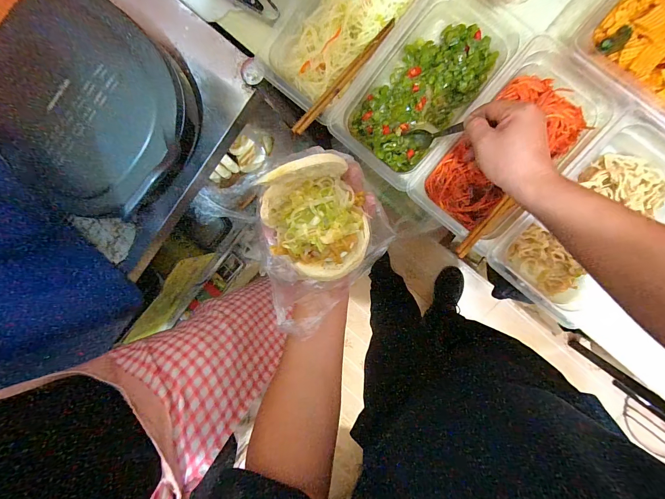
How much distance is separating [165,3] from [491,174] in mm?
544

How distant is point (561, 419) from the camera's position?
1.287ft

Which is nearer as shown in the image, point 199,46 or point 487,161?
point 487,161

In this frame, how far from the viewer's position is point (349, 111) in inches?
17.98

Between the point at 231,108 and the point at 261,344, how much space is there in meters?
0.387

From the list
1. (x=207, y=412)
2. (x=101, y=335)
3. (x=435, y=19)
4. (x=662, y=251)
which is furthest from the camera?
(x=101, y=335)

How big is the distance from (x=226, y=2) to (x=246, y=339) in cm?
54.6

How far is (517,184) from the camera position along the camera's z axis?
1.036 ft

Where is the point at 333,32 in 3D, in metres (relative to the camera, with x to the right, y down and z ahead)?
(0.002, -0.321, 0.460)

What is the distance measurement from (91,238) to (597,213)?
2.369ft

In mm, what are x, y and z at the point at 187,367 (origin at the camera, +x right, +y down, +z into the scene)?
(-184, 150, 394)

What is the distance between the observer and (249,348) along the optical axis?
0.479 meters

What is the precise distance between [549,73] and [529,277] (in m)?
0.284

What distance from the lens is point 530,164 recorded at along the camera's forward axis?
306 millimetres

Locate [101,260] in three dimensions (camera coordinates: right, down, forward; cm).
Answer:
(-42.3, 2.1, 56.7)

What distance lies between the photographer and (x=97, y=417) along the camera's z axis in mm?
330

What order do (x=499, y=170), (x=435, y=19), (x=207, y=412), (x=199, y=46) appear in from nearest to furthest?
1. (x=499, y=170)
2. (x=207, y=412)
3. (x=435, y=19)
4. (x=199, y=46)

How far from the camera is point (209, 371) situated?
40.5 centimetres

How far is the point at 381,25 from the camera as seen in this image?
45.5cm

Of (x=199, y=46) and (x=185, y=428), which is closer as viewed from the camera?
(x=185, y=428)

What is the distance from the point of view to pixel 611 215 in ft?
0.902

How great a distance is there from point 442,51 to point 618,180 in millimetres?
298

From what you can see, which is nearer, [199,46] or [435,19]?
[435,19]
